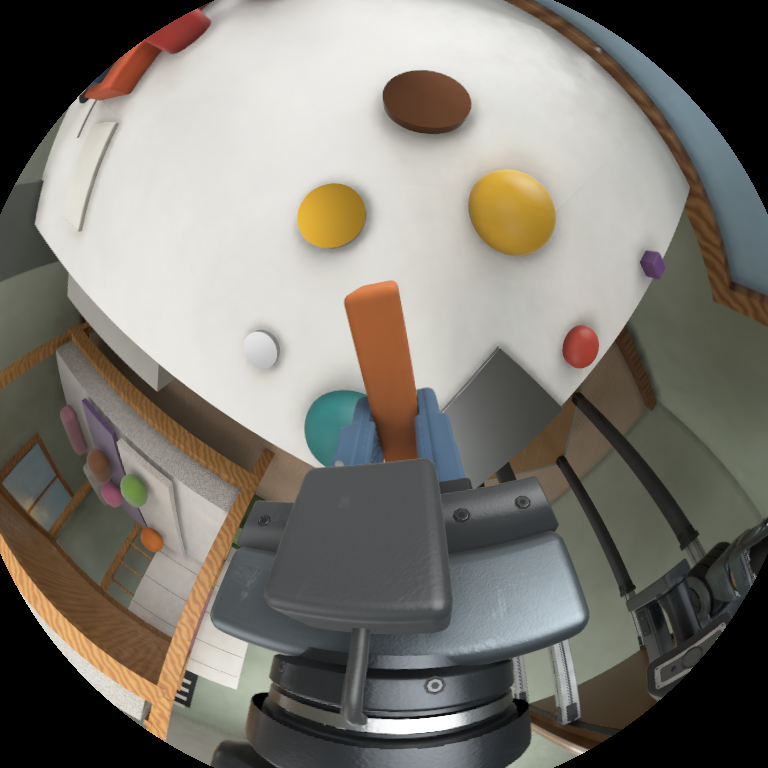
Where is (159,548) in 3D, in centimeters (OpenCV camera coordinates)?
(-188.4, 138.0, 118.9)

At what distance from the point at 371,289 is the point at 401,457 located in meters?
0.10

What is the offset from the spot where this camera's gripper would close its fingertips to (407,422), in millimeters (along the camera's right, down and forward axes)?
(4, 4, -23)

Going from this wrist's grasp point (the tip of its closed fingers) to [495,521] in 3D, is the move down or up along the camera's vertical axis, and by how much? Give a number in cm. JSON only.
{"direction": "down", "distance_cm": 1.9}

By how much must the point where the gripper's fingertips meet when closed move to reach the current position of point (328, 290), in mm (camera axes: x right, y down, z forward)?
(-63, -108, 75)

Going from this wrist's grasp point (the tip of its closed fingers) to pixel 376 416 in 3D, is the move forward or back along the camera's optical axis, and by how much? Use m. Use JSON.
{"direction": "back", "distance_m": 0.024}

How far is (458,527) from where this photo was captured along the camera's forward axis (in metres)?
0.06

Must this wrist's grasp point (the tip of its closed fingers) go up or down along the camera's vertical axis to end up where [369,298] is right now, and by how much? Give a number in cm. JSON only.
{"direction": "up", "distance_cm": 5.4}

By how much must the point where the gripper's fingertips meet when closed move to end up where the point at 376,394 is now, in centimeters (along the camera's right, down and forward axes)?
(-1.3, -1.2, -3.0)

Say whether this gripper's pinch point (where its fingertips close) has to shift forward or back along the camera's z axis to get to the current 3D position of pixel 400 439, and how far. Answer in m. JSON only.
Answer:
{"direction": "back", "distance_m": 0.018}

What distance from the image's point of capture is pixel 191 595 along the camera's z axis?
521 mm

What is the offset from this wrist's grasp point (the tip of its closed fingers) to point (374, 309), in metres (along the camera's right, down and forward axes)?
(-0.013, -0.050, -0.050)

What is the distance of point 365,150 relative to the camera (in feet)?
0.54

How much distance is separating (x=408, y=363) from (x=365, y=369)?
0.02m

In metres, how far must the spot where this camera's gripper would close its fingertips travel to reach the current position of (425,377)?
0.12

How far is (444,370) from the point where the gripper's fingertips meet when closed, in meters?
0.13

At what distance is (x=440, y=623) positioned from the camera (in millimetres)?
26

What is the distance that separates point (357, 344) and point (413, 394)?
1.49 inches

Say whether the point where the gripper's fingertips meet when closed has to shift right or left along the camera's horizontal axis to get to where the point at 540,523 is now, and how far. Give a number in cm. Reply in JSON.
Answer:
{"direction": "right", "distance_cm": 3.1}

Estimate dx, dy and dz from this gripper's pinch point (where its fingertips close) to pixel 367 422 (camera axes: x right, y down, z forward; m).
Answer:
(-0.017, 0.003, -0.030)
